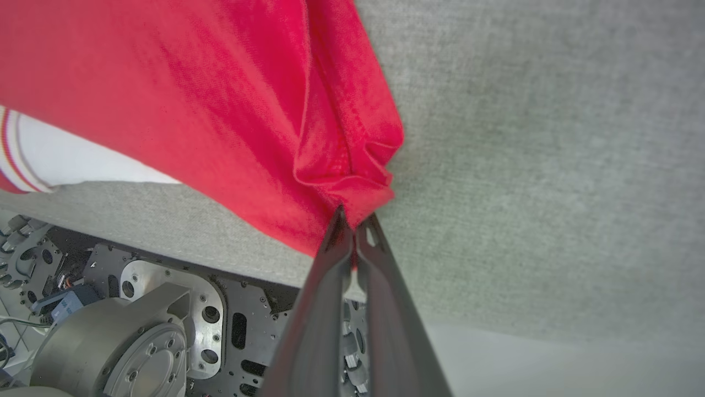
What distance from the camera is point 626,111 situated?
74mm

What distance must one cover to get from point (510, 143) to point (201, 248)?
0.137 metres

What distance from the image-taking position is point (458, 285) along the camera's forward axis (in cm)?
10.5

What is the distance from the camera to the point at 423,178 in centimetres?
9.3

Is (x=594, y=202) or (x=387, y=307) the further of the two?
(x=594, y=202)

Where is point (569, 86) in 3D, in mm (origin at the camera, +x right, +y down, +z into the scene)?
(63, -31, 75)

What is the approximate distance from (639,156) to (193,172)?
0.155m

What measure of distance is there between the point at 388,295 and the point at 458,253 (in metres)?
0.047

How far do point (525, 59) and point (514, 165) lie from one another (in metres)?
0.031

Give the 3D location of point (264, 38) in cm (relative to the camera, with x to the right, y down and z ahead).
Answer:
(-2.6, -4.8, 8.2)

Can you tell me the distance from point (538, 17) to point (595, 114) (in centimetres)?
3.2

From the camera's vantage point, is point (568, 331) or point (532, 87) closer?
point (532, 87)

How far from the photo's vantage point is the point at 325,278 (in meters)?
0.069

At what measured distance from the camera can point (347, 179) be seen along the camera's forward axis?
3.61 inches

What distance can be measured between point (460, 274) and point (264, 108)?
3.72 inches

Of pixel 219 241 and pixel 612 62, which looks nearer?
pixel 612 62

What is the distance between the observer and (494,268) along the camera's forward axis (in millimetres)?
99

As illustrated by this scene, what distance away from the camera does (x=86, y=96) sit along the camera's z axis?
105 millimetres

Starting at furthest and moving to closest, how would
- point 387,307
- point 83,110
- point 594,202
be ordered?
point 83,110 > point 594,202 > point 387,307

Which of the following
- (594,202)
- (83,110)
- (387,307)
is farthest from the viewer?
(83,110)

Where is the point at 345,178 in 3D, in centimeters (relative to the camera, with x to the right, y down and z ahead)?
(-0.2, -0.5, 9.2)

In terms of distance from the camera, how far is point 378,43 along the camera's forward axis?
0.260ft

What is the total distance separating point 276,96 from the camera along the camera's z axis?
88 millimetres
